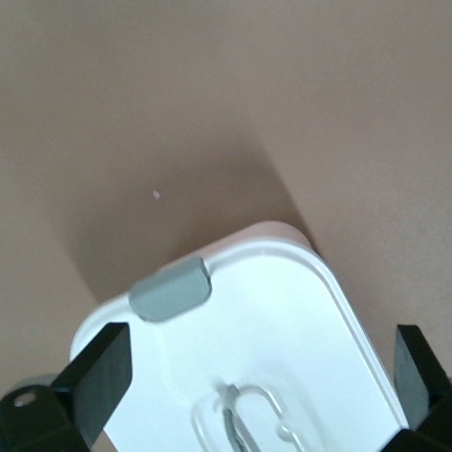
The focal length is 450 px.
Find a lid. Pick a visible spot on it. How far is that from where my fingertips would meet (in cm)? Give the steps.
Where the fingertips would meet: pixel (262, 348), depth ≈ 16.4 cm
Lid: pixel (255, 358), depth ≈ 36.4 cm
Ahead = object depth − fingertip depth = 36.4 − 16.4 = 20.0 cm
Right of the fingertips ≈ -1.9 cm
Down from the fingertips ≈ 8.4 cm
Straight-line distance = √(ahead² + right² + down²) = √(20.0² + (-1.9)² + 8.4²) = 21.8 cm
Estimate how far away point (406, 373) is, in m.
0.135
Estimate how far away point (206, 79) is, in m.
0.470
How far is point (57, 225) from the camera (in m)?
0.503
